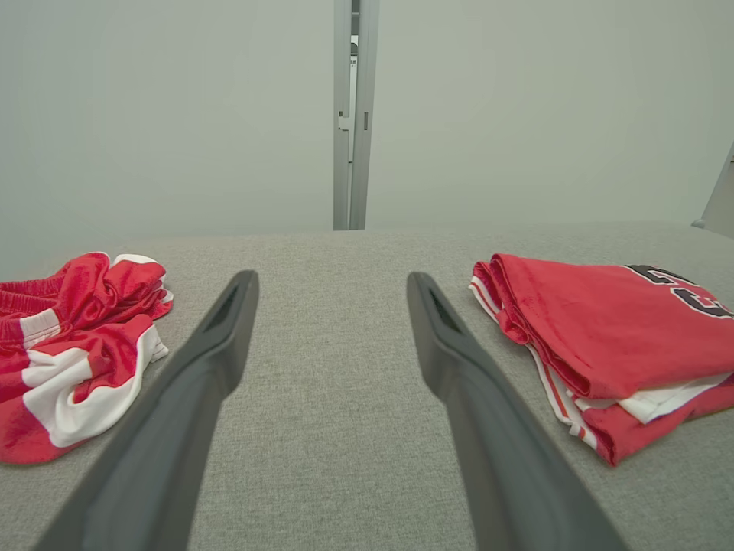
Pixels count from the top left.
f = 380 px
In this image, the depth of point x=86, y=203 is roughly 28 in.
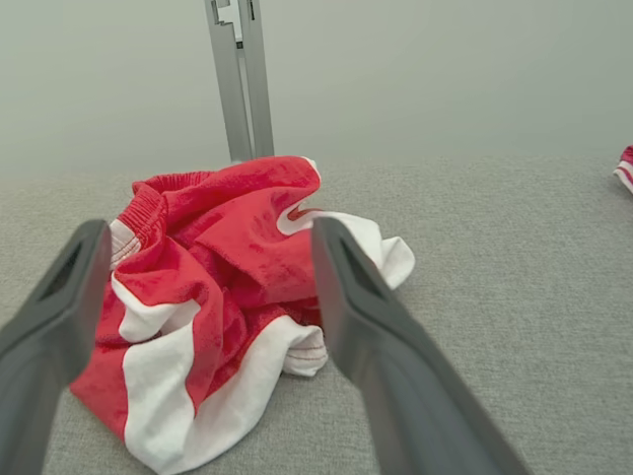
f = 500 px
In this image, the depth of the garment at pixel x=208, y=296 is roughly 9 in.
